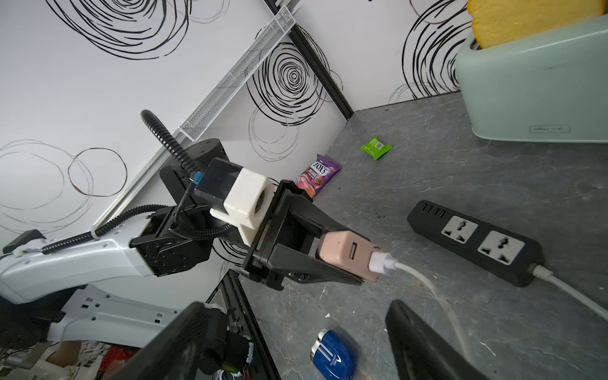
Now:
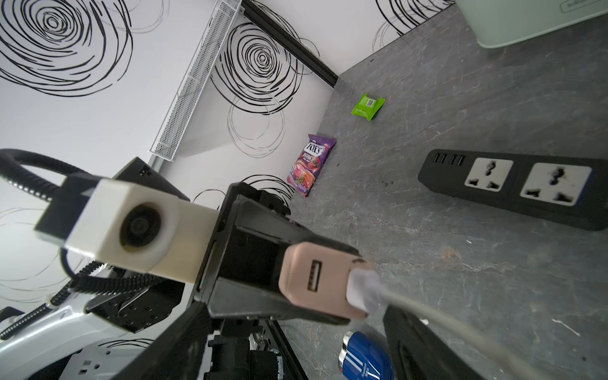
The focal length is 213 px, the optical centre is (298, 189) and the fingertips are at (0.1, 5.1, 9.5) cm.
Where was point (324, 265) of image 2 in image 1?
[358, 246]
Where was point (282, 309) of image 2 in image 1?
[323, 269]
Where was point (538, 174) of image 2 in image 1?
[492, 238]
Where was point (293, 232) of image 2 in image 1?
[333, 224]
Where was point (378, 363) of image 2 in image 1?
[345, 356]
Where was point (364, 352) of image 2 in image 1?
[335, 346]
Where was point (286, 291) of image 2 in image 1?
[337, 256]
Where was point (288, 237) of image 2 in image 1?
[328, 226]
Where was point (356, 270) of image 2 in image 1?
[375, 252]
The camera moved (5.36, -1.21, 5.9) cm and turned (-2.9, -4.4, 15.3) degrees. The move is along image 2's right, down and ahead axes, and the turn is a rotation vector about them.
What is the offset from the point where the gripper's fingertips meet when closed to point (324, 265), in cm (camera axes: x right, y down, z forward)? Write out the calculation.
Same point in image 1: (358, 246)
Lens distortion: small
Corrected for the turn = (358, 246) rotated by (2.9, 4.4, -15.3) degrees = (387, 216)
Disparity in x = 387 - 324 = 63 px
Pixels from centre = 387 - 298 = 89 px
Depth = (focal length · move right - pixels from centre · move ahead) / disparity = (213 · 5.36 - 89 · 5.9) / 63 = (1141.68 - 525.1) / 63 = 616.58 / 63 = 9.8 cm
Right of the camera ≈ 1.2 cm
Down from the camera ≈ 3.2 cm
From the fingertips = (right, down, depth) - fingertips = (1.2, 3.2, 9.8) - (0.1, 5.1, 9.5) = (1.1, -1.9, 0.3) cm
Between the fingers? maybe
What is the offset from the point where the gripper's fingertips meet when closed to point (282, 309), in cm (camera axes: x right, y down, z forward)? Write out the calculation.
Same point in image 1: (323, 269)
Lens distortion: small
Corrected for the turn = (323, 269) rotated by (2.9, 4.4, -15.3) degrees = (358, 247)
Disparity in x = 358 - 282 = 76 px
Pixels from centre = 358 - 298 = 60 px
Depth = (focal length · move right - pixels from centre · move ahead) / disparity = (213 · 5.36 - 60 · 5.9) / 76 = (1141.68 - 354) / 76 = 787.68 / 76 = 10.4 cm
Right of the camera ≈ -0.7 cm
Down from the camera ≈ 5.5 cm
From the fingertips = (right, down, depth) - fingertips = (-0.7, 5.5, 10.4) - (0.1, 5.1, 9.5) = (-0.8, 0.4, 0.9) cm
Between the fingers? maybe
